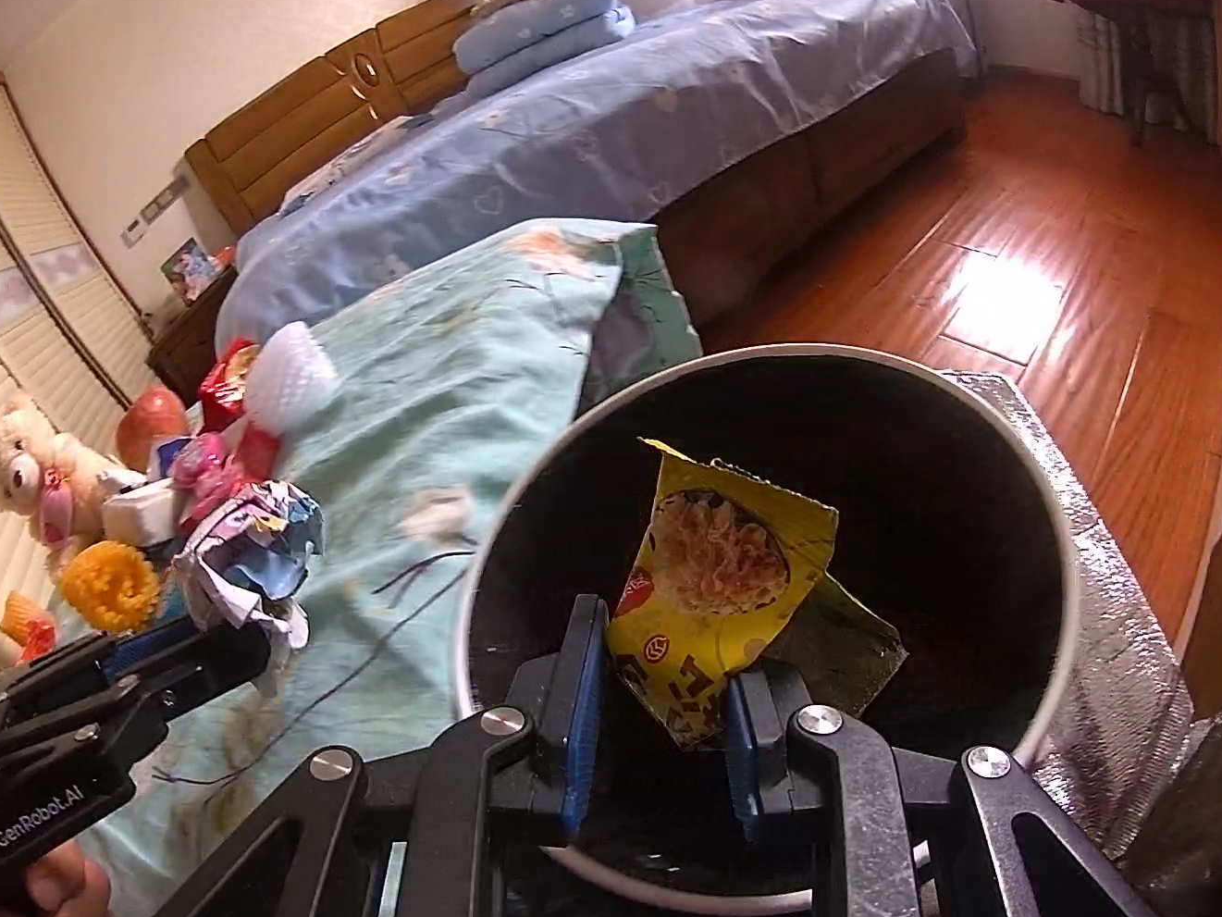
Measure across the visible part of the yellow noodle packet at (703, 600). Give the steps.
Physical span: about 5.2 cm
Endpoints: (662, 723), (746, 475)
Span in the image = sqrt((746 - 662)^2 + (723 - 475)^2) = 262 px
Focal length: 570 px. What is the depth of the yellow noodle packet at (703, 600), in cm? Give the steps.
Depth = focal length * physical span / span in the image = 570 * 5.2 / 262 = 11.3 cm
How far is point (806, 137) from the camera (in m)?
0.890
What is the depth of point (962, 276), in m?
0.905
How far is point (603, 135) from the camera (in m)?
0.664
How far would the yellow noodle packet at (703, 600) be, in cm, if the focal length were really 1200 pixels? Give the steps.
Depth = focal length * physical span / span in the image = 1200 * 5.2 / 262 = 23.8 cm
